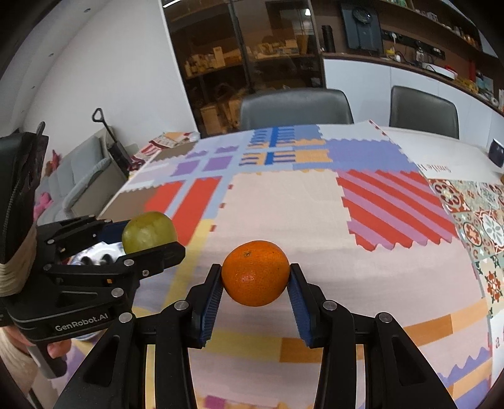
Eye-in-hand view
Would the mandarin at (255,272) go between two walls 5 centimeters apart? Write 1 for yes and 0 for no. 1
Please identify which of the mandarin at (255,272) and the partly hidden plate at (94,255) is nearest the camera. mandarin
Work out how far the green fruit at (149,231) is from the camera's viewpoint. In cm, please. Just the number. 13.2
